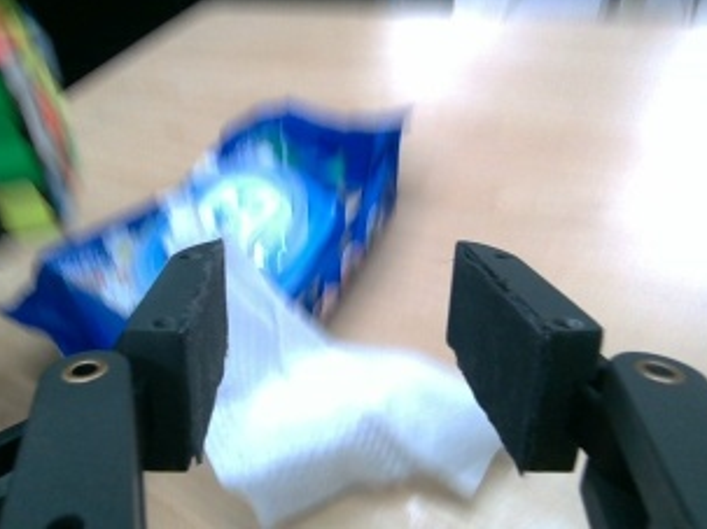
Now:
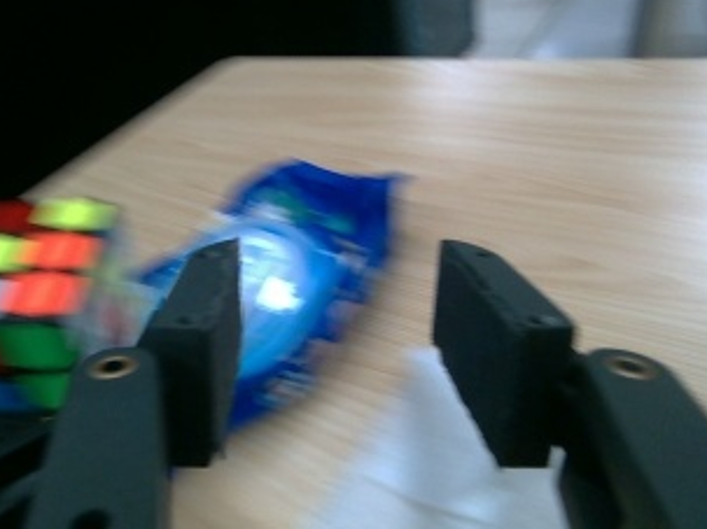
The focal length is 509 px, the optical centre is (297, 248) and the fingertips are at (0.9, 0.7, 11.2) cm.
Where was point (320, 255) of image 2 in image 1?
[318, 204]
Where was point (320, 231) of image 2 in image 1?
[319, 179]
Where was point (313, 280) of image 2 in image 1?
[311, 230]
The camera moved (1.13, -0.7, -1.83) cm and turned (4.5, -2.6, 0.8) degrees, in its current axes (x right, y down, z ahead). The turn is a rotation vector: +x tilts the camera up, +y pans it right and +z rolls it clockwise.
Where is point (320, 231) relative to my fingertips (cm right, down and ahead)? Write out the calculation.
Same point in image 1: (319, 179)
Lens distortion: small
With the camera's turn undone = (319, 179) rotated by (-4.5, 2.6, -0.8) degrees = (341, 219)
Disparity in x = 341 - 320 = 21 px
Pixels from centre = 341 - 297 = 44 px
Depth = (focal length * move right - pixels from centre * move ahead) / disparity = (509 * 1.13 - 44 * (-1.83)) / 21 = (575.17 - (-80.52)) / 21 = 655.69 / 21 = 31.2 cm
Right of the camera = (x - centre x) * depth / focal length = (320 - 297) * 31.2 / 509 = 1.4 cm
Down from the camera = (y - centre y) * depth / focal length = (231 - 248) * 31.2 / 509 = -1.0 cm
From the fingertips = (right, down, depth) - fingertips = (1.4, -1.0, 31.2) - (0.9, 0.7, 11.2) = (0.5, -1.7, 20.0) cm
Between the fingers? no
